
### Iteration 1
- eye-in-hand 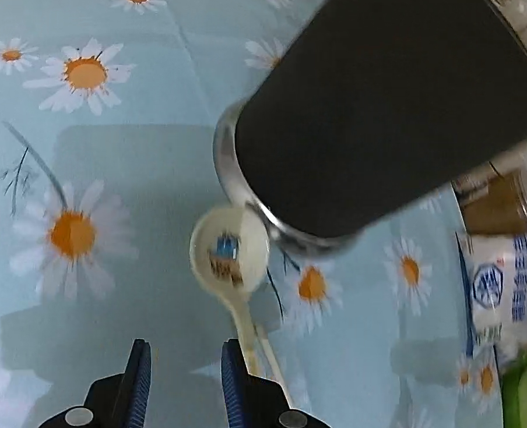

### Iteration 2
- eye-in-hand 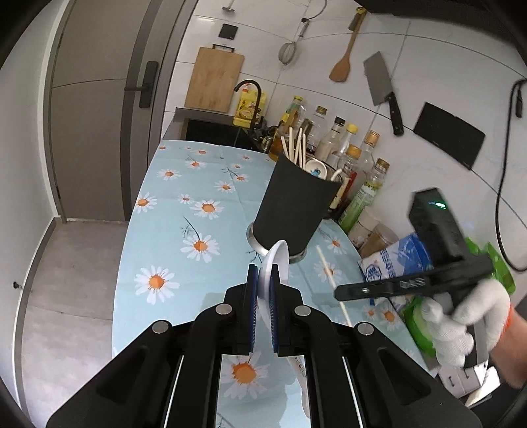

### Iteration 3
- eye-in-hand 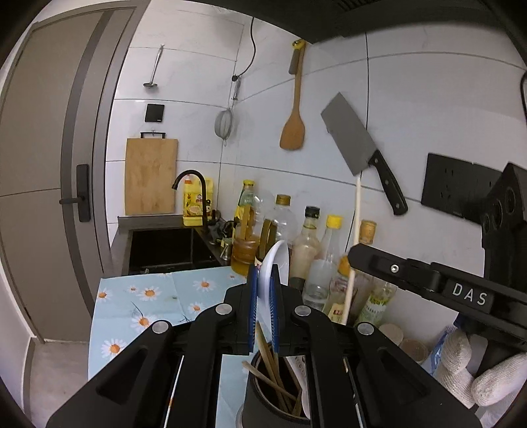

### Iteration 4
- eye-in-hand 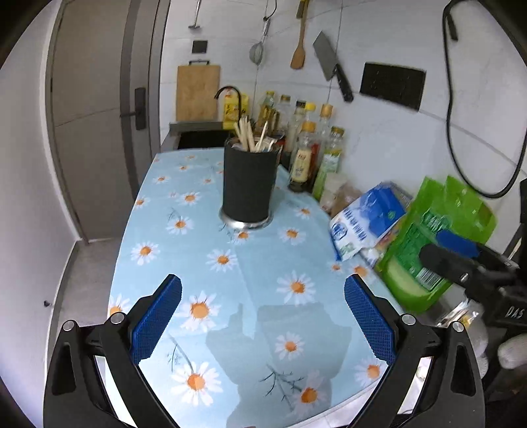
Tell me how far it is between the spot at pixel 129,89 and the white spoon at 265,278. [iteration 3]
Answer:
Around 105cm
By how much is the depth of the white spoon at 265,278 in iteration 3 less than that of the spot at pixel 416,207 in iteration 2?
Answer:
7cm
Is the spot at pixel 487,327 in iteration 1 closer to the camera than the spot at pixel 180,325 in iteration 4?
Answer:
Nope
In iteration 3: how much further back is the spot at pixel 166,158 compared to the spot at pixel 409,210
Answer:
Around 56cm
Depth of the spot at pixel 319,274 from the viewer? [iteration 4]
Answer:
Around 34cm
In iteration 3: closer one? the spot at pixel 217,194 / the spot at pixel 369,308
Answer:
The spot at pixel 369,308
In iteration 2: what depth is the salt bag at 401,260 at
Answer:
Around 33cm
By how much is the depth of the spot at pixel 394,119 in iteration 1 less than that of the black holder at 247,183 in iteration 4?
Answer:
24cm
